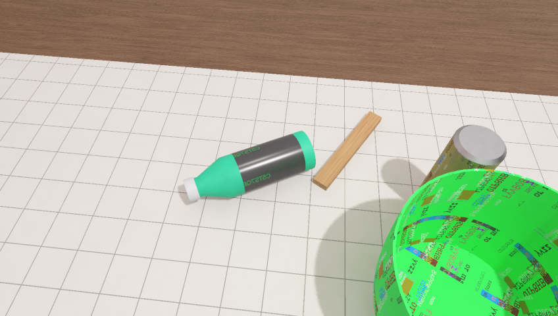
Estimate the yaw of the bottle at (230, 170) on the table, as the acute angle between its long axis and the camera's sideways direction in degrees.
23 deg.
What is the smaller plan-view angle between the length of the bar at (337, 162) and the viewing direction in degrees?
36 deg.
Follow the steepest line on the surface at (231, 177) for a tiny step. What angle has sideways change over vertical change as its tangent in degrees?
52 deg.
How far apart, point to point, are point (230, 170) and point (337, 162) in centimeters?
15cm.
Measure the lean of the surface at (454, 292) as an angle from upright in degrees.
90 deg.
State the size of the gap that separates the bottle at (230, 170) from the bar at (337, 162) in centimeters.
1cm.
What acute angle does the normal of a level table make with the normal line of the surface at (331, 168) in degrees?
0 deg.
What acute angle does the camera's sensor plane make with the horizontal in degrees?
35 deg.
